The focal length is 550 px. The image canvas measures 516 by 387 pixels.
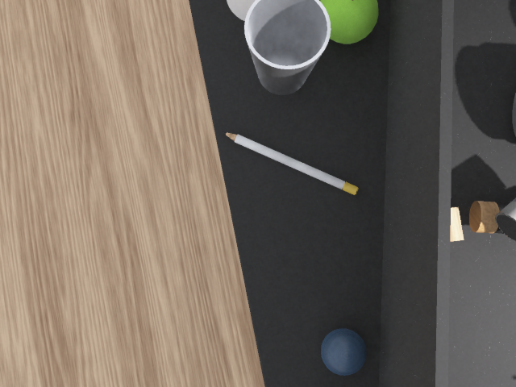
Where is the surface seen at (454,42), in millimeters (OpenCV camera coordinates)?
(207, -159, 574)

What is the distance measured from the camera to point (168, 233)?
4.619 ft

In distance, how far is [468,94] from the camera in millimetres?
567

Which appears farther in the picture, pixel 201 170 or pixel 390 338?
pixel 201 170

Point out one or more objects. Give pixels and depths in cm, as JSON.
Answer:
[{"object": "pen", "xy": [293, 163], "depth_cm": 55.2}]

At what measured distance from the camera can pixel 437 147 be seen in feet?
1.294

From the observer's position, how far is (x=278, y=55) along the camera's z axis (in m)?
0.571

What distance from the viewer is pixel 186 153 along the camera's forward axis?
143.5 centimetres

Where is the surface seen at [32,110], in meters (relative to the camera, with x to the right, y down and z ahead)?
(-0.599, -0.220, 1.450)

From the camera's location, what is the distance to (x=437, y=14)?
414 mm

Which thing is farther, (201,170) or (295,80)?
(201,170)

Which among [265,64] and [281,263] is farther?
[281,263]

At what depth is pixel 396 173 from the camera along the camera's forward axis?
0.513 metres

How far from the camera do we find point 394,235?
1.657 feet

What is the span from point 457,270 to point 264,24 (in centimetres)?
30.6

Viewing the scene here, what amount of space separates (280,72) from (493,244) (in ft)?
0.907

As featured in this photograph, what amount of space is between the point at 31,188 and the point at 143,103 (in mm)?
366

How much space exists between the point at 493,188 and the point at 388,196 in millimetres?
112
